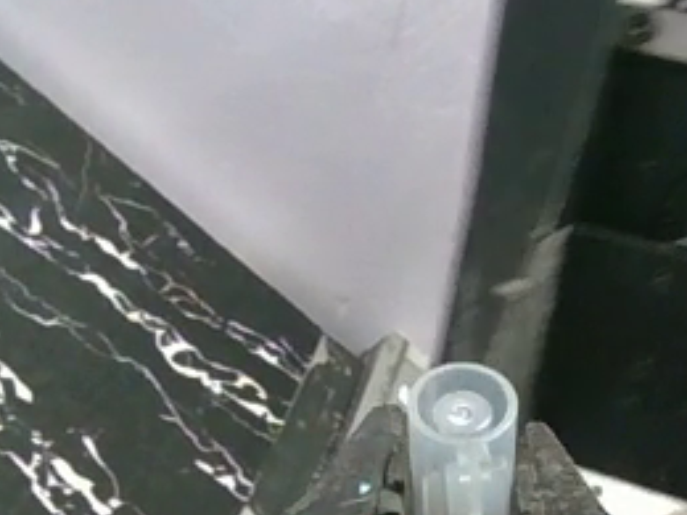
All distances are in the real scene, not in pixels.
What is the distance between pixel <381, 56> and pixel <442, 400>, measured point to point?

63.7 centimeters

What is the distance between pixel <93, 159> and pixel <455, 33>, measured point to point?

24.6 centimeters

What is the distance between pixel <646, 149> and pixel <128, 93>, measured point to point?

61.5 centimeters

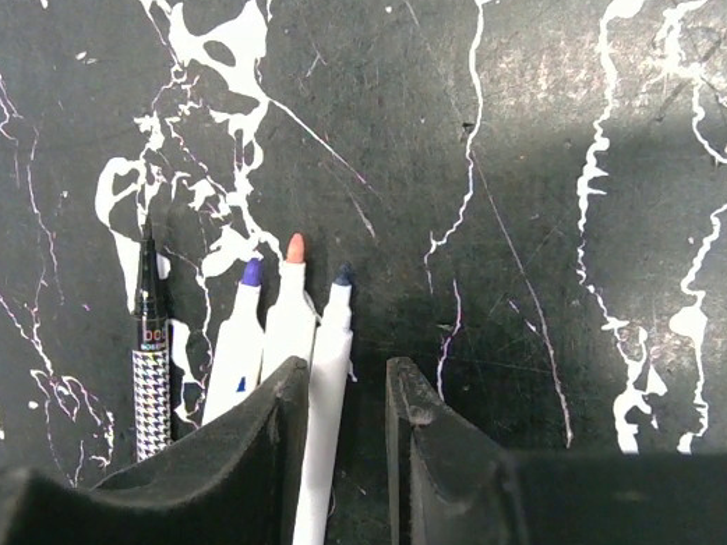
What is the distance between pixel <380, 503> and pixel <141, 73>, measured point to point?

13.1 centimeters

What is the distance between pixel <632, 393> and pixel <207, 264>, measured point to point?

11.2 centimeters

What is the distance between pixel <645, 57> and pixel <504, 289>, measured point to point?

5.6 centimeters

